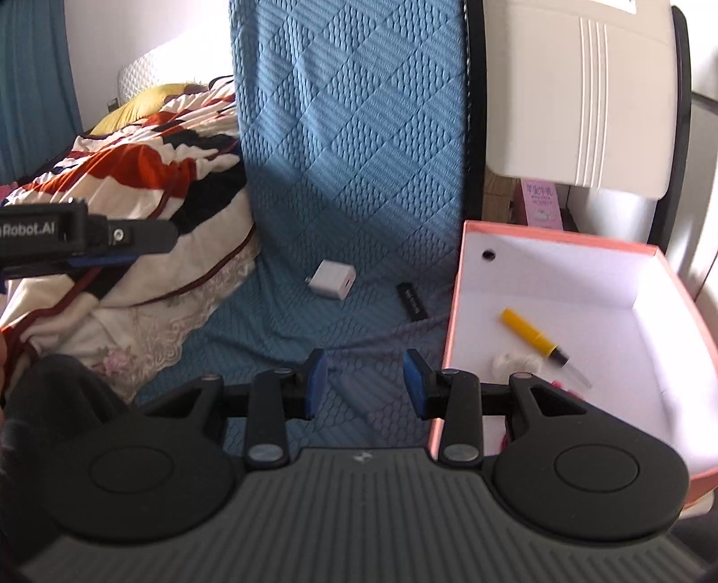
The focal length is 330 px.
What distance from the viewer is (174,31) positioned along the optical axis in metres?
1.229

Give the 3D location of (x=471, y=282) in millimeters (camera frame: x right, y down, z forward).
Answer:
(149, 3, 445)

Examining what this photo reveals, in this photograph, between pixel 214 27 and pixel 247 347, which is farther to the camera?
pixel 214 27

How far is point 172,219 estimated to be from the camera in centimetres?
43.9

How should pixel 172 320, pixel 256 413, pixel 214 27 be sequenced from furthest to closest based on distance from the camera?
pixel 214 27 → pixel 172 320 → pixel 256 413

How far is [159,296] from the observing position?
0.391 metres

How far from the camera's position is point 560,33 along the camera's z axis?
0.265 meters

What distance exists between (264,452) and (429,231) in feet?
1.374

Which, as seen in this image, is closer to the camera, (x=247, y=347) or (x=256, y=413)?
(x=256, y=413)

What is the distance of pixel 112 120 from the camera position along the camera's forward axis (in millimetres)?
1257

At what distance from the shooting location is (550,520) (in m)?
0.035

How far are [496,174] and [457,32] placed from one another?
0.625 feet

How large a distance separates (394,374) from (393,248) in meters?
0.182

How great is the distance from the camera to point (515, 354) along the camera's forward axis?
37.3cm

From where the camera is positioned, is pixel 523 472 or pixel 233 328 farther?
pixel 233 328

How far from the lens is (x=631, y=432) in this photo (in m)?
0.050

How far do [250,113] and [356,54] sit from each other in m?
0.189

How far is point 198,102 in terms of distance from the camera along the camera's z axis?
101.0 centimetres

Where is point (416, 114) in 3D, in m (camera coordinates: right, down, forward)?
(0.065, -0.208, 0.377)

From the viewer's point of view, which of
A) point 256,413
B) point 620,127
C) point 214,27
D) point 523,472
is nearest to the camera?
point 523,472

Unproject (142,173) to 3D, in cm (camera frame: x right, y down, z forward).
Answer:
(-33.4, -15.9, 39.6)

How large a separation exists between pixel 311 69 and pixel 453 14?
20.4cm

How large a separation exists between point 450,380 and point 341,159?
40.1 cm
